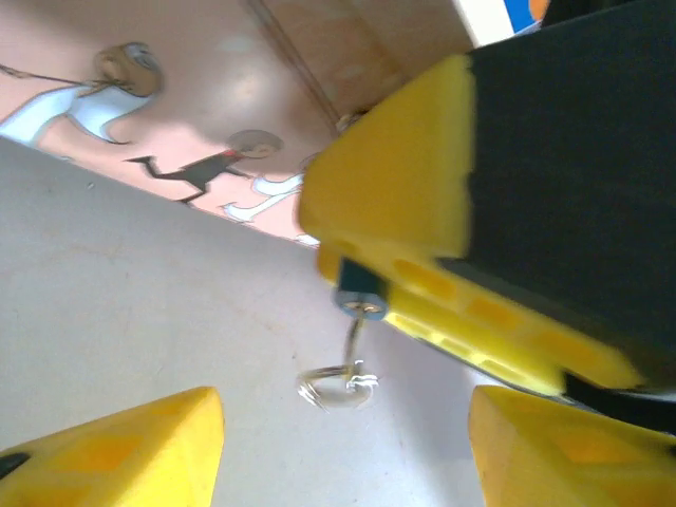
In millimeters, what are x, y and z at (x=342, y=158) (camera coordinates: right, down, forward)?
(1, -17, 75)

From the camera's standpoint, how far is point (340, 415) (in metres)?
0.178

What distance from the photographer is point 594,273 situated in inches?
2.03

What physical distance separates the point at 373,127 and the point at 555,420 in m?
0.060

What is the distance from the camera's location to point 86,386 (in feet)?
0.320

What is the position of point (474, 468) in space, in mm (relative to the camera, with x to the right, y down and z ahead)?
(96, 151, 289)

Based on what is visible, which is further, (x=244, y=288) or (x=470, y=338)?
(x=244, y=288)

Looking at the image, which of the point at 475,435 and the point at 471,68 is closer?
the point at 471,68

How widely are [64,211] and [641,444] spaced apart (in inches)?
5.15

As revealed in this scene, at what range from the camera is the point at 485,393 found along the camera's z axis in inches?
3.33

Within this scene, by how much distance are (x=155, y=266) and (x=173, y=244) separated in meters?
0.011

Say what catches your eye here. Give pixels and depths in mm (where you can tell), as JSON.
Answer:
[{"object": "worktop", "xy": [126, 306], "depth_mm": 112}, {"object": "key", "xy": [339, 382]}, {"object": "padlock", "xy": [357, 283], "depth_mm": 79}, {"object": "pink tin", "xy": [190, 95]}]

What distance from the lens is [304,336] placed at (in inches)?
6.85

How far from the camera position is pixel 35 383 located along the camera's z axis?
8.9cm

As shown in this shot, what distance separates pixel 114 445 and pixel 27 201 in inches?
2.56

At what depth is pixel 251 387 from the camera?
0.141 metres

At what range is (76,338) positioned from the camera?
99mm

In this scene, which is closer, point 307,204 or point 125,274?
point 307,204
